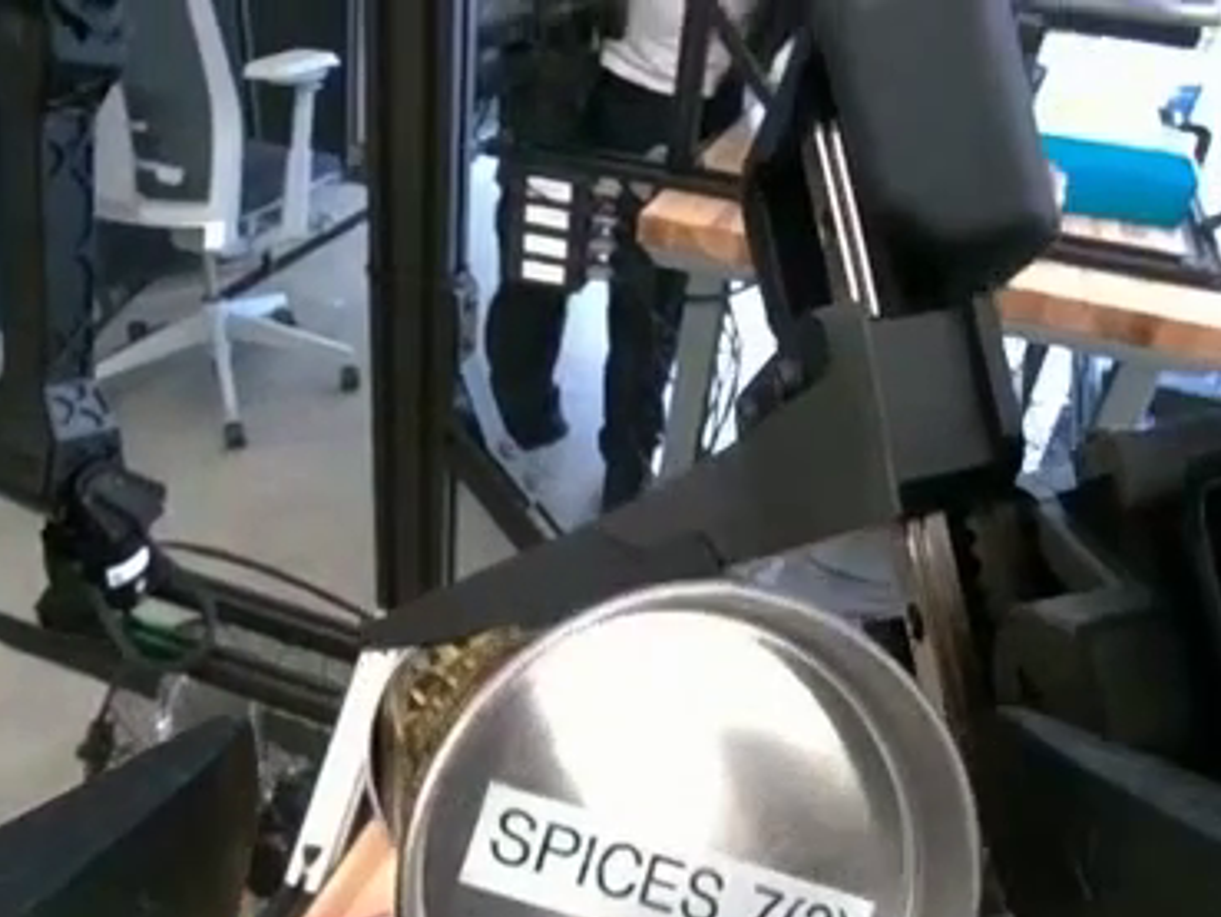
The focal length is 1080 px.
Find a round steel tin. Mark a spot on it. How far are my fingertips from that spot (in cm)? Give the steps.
Where the fingertips would meet: pixel (644, 772), depth ≈ 10.9 cm
Round steel tin: pixel (689, 859), depth ≈ 8.9 cm
Ahead = object depth - fingertip depth = 8.9 - 10.9 = -2.0 cm
Right of the fingertips ≈ 0.2 cm
Down from the fingertips ≈ 0.4 cm
Distance = sqrt(ahead^2 + right^2 + down^2) = sqrt((-2.0)^2 + 0.2^2 + 0.4^2) = 2.0 cm
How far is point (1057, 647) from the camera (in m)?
0.125
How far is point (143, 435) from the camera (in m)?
2.444
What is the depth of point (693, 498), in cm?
14.3
